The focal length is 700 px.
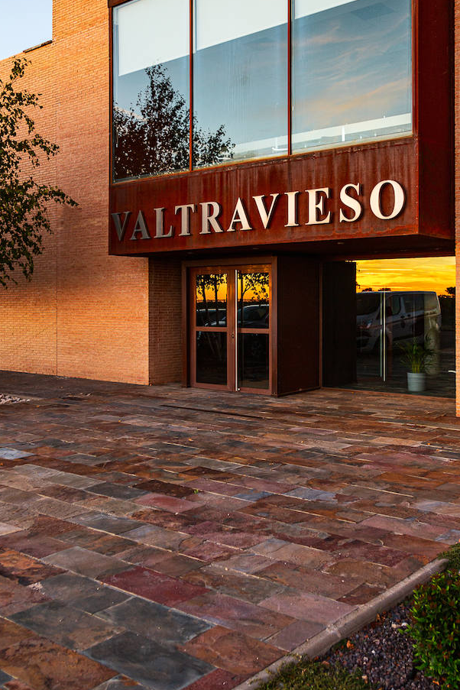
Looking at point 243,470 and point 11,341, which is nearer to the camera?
point 243,470

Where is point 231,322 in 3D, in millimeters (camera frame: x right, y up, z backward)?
(41, 426, -13221)

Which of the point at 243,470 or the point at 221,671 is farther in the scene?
the point at 243,470

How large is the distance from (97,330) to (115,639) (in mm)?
12300

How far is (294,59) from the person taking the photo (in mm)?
10365

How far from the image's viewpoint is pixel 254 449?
845cm

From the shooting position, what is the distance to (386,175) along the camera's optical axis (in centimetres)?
937

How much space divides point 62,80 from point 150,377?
7.46 meters

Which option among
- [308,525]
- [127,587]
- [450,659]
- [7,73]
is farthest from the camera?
[7,73]

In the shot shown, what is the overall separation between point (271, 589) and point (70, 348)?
12806 mm

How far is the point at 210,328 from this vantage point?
13651 mm

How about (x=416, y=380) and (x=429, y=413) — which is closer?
(x=429, y=413)

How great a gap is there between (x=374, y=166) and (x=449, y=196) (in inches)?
50.4

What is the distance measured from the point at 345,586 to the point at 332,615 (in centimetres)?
41

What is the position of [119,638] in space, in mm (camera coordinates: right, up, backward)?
(-576, -1536, -3877)

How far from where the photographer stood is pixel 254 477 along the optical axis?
7153mm

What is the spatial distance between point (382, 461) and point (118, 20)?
999 centimetres

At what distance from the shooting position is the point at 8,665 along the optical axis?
3.64 meters

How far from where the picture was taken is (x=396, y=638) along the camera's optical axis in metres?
3.73

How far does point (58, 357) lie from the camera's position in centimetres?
1688

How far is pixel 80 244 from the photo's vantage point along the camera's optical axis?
16.0m

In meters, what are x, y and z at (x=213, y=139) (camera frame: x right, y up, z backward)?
(-0.28, 3.47, -11.66)

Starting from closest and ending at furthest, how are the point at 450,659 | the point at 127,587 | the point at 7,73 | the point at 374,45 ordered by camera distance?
the point at 450,659, the point at 127,587, the point at 374,45, the point at 7,73
